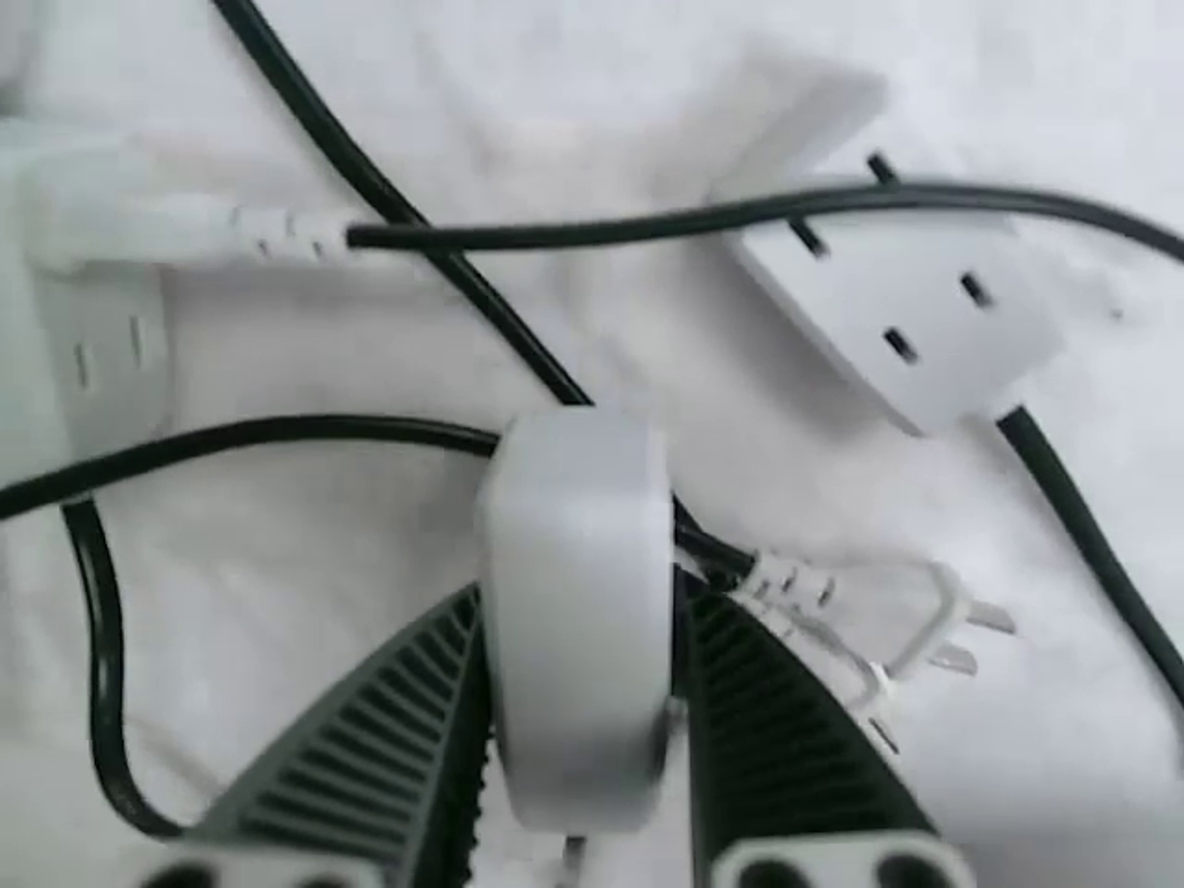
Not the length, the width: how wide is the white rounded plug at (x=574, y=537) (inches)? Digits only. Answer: 0.9
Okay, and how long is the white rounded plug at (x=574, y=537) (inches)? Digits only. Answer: 2.3
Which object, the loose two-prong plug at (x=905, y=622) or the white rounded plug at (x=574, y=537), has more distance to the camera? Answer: loose two-prong plug
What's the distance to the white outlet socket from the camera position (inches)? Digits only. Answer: 4.7
